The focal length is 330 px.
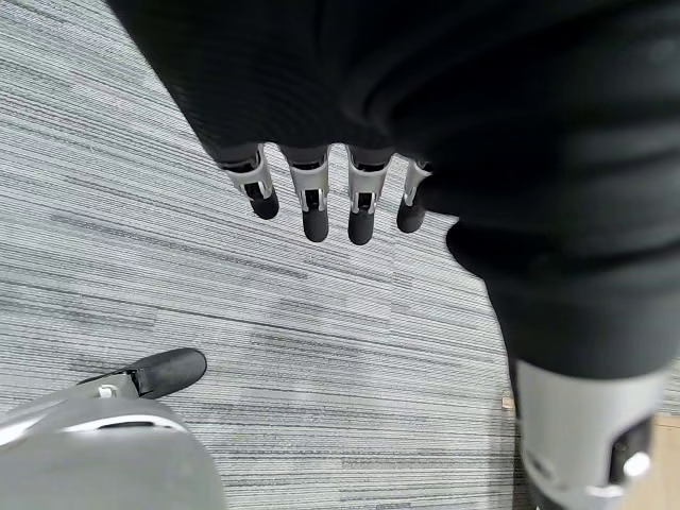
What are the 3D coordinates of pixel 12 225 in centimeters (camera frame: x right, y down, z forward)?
(-46.5, -7.1, 45.7)

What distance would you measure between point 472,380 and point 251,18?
0.876 metres

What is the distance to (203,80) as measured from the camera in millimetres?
57

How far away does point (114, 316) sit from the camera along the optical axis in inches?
19.38

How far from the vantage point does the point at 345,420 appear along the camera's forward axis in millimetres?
626

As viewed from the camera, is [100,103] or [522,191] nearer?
[522,191]

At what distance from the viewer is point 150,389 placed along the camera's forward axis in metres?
0.457

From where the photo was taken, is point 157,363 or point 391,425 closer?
point 157,363

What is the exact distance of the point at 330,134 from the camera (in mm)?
71

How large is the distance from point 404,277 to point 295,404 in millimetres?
352

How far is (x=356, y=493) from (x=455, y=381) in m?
0.325

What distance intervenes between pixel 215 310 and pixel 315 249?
21.2 cm

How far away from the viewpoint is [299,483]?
0.575 metres

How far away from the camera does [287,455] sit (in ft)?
1.883

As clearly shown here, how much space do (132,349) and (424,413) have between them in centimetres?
56.4

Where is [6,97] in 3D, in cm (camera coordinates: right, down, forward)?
(-49.5, -26.2, 47.1)

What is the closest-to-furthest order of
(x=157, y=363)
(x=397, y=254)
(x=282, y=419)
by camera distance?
(x=157, y=363), (x=282, y=419), (x=397, y=254)

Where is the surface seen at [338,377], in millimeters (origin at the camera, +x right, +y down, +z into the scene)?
(-14, 195, 631)

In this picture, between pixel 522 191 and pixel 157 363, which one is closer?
pixel 522 191

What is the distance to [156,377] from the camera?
1.526ft

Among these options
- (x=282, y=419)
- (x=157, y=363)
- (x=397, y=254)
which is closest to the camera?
(x=157, y=363)

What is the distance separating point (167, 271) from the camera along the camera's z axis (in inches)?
20.70

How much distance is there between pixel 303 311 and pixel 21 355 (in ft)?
1.309
